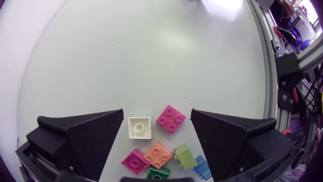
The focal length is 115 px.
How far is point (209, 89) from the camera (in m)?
0.176
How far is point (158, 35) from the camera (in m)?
0.214
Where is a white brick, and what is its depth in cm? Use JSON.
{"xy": [139, 128], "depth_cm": 15.7}
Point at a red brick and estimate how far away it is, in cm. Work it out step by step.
Pixel: (169, 118)
Edge pixels: (163, 128), (177, 110)
Span in the image = √((177 - 163)² + (128 - 110)²) = 23 px
Actual span ≈ 3.1 cm
Distance from the camera = focal length · actual span / span in the image = 115 · 3.1 / 23 = 15.5 cm
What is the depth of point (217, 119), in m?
0.070
